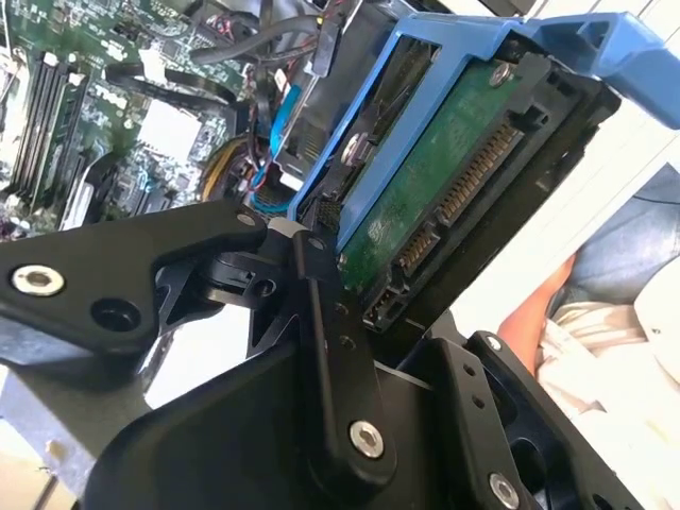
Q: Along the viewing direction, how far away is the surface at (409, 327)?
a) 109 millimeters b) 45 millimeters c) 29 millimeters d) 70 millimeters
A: a
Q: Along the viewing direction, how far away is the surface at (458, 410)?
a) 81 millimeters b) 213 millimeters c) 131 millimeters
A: a
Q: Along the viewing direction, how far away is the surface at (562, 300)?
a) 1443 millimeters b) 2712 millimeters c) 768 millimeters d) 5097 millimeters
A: c
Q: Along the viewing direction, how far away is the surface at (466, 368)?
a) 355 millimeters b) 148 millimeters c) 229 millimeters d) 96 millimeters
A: d
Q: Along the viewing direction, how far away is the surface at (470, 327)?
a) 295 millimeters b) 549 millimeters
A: b
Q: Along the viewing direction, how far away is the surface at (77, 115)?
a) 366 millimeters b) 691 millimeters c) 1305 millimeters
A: a
